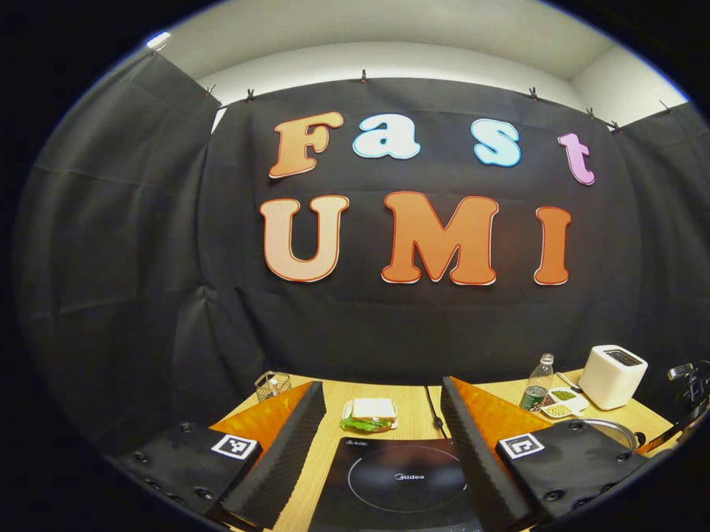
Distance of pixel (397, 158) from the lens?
28.3 inches

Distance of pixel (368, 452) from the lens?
12.5 inches

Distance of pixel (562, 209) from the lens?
23.0 inches

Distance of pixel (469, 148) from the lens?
26.6 inches

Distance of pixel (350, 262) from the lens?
28.4 inches

